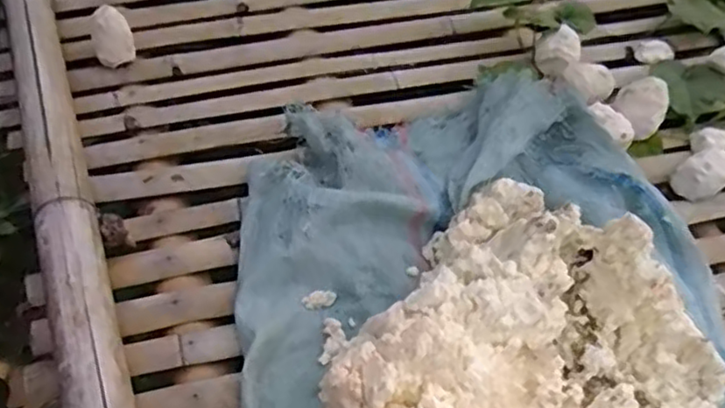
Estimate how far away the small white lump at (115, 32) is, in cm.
103.7
